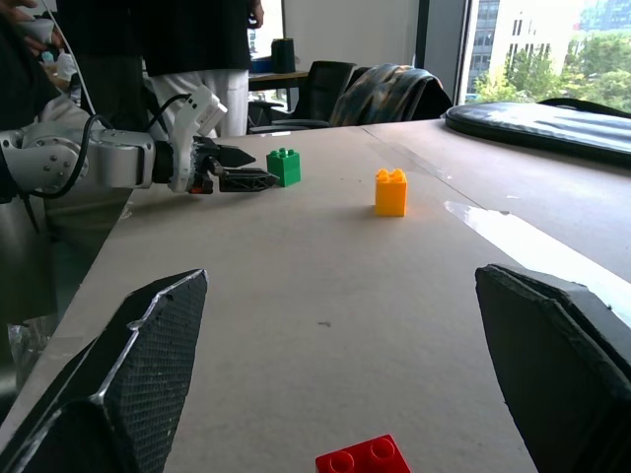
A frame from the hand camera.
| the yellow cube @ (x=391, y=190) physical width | 3.0 centimetres. |
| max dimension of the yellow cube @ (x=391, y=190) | 4.7 centimetres. |
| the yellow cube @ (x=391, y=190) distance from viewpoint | 39.2 centimetres. |
